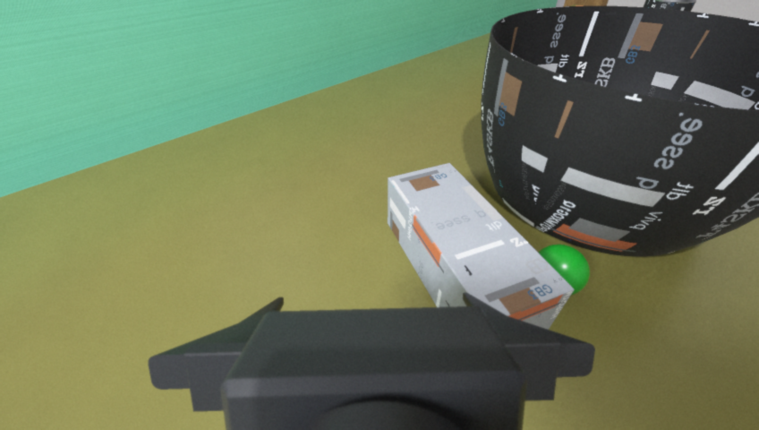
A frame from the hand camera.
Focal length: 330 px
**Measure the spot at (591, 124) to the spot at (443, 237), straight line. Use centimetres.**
approx. 11 cm

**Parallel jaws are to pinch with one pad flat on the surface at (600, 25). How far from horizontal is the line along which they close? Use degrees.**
approx. 1 degree

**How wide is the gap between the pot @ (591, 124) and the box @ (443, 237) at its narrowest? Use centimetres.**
approx. 4 cm

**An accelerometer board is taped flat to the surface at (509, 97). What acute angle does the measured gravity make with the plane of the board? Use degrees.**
approx. 3 degrees

